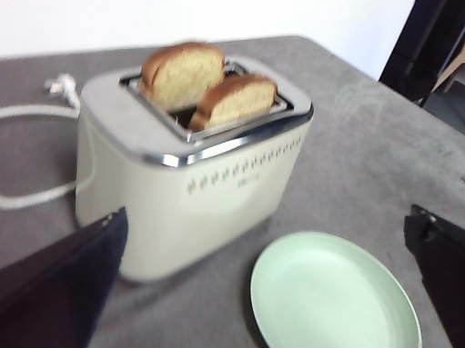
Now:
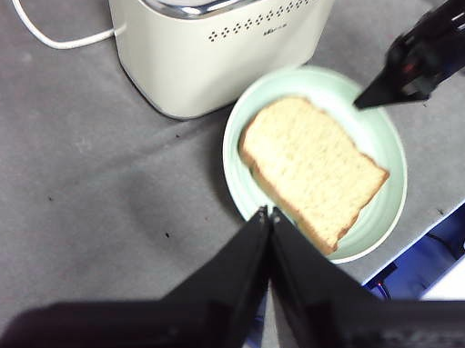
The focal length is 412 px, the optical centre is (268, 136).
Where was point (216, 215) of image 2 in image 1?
out of view
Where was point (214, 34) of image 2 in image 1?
[193, 183]
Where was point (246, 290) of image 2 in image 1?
on the gripper
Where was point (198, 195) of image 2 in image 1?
out of view
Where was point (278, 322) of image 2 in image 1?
on the gripper
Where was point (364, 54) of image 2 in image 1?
[324, 205]
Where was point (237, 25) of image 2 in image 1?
[215, 176]
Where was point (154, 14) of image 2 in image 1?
[132, 165]
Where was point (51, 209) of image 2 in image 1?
out of view
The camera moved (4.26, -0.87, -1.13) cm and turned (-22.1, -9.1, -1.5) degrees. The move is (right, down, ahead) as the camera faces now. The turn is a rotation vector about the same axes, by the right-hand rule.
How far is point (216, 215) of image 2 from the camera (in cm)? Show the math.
Match in image 1: out of view, so can't triangulate
Depth by eye ≈ 44.7 cm
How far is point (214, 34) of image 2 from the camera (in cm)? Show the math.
Match in image 1: (193, 183)
Lens distortion: small
With the camera's turn undone = (193, 183) rotated by (22.1, 9.1, 1.5) degrees = (260, 20)
Disparity in x = 260 - 214 = 46 px
Pixels from centre = 260 - 268 = -8 px
Depth = (focal length * move right - pixels from centre * move ahead) / disparity = (412 * 4.26 - (-8) * (-1.13)) / 46 = (1755.12 - 9.04) / 46 = 1746.08 / 46 = 38.0 cm
